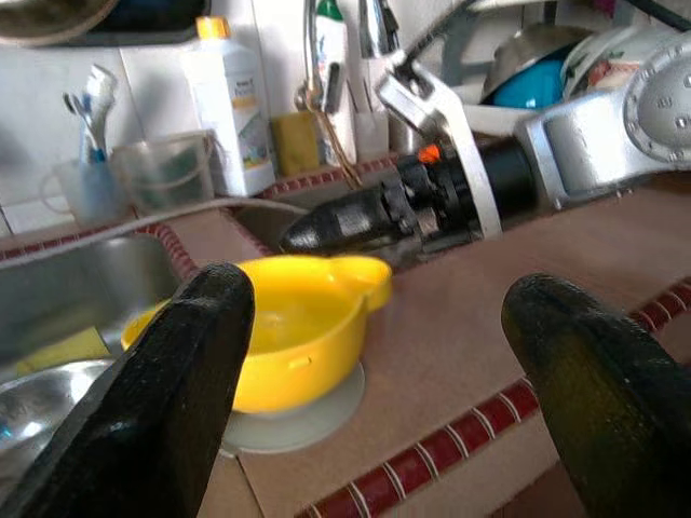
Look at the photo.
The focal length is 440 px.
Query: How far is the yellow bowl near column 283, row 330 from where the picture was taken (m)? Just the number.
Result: 0.281
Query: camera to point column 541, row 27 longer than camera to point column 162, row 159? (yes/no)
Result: yes
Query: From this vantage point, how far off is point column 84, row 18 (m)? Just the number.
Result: 0.496
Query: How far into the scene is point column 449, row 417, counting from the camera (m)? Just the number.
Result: 0.236
